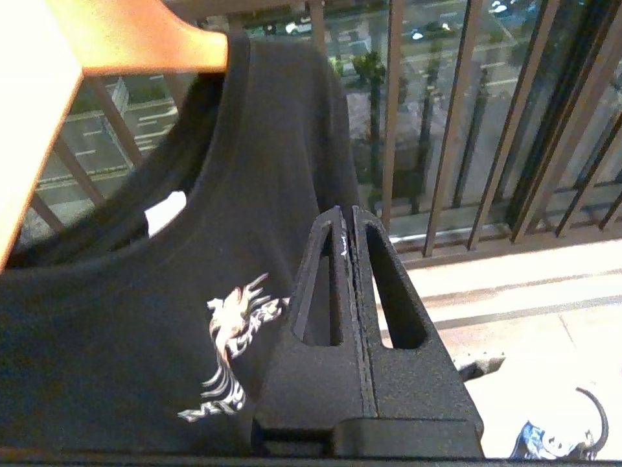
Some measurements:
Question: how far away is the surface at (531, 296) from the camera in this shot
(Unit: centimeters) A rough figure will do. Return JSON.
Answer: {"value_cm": 122}

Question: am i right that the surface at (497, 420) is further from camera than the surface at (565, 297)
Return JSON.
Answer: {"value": false}

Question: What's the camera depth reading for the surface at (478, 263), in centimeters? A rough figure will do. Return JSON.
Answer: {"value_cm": 125}

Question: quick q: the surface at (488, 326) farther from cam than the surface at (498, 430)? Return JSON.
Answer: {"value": true}

